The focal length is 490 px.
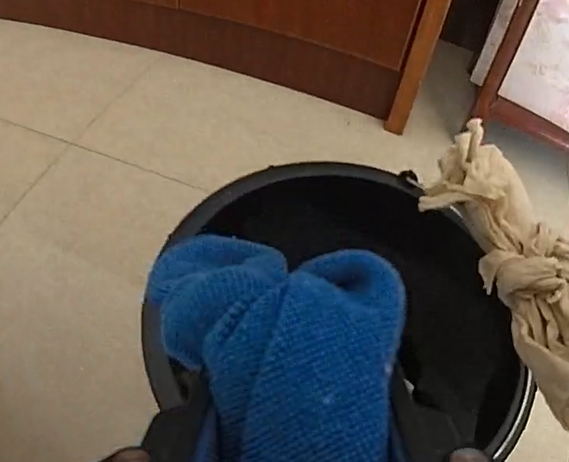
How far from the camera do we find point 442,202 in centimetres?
19.9

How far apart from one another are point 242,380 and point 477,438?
0.22 metres

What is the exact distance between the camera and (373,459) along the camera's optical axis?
80 mm

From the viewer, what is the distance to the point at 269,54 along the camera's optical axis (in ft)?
2.47

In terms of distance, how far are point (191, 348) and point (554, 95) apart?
2.443ft

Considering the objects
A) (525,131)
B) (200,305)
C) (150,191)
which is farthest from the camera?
(525,131)

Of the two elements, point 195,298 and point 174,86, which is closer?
point 195,298

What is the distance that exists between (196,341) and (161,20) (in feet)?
2.61

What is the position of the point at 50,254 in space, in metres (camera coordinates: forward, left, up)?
(0.544, 0.288, -0.027)

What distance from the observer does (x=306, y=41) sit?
707 millimetres

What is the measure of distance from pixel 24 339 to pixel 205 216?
320mm

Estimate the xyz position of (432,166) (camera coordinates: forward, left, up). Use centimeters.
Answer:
(72.2, -22.9, 10.2)

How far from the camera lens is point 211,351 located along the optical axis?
99 mm

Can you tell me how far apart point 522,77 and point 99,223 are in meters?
0.65

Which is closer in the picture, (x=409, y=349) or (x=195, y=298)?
(x=195, y=298)

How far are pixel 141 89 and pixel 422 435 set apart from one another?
77.4 centimetres

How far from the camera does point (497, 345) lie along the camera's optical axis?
0.964 feet

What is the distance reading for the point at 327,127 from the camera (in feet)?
2.44

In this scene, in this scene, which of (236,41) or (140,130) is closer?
(140,130)

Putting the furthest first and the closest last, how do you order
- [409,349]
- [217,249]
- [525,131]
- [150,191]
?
[525,131] > [150,191] > [409,349] > [217,249]

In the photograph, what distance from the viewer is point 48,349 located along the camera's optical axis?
47.0 cm

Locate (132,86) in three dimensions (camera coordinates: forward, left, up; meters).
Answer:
(0.758, 0.255, 0.243)

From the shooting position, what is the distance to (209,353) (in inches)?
3.90
